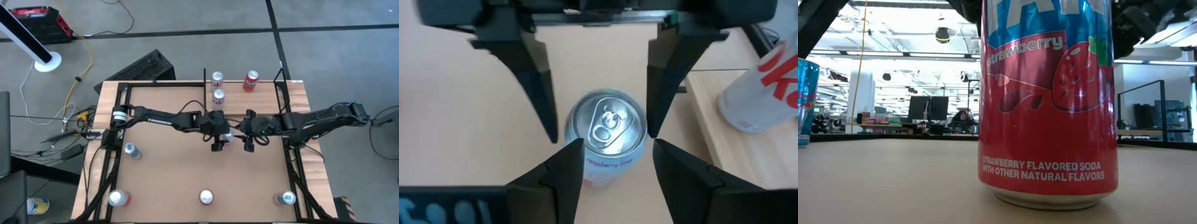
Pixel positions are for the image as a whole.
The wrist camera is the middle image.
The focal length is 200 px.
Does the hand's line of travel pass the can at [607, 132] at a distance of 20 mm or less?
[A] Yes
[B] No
A
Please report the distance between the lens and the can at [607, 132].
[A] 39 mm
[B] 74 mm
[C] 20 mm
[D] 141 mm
D
